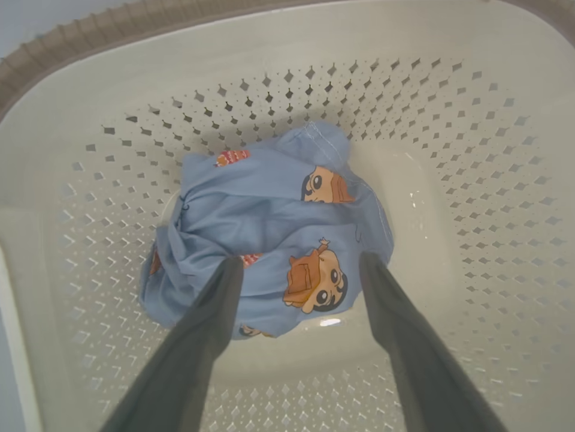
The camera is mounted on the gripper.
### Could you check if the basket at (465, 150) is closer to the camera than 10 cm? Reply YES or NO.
NO

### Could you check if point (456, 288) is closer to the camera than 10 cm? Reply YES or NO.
NO

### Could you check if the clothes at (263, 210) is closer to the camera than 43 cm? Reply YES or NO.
YES

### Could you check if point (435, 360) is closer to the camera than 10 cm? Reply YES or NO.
YES

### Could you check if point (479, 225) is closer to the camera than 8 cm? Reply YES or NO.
NO

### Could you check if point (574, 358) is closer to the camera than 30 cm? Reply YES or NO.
YES

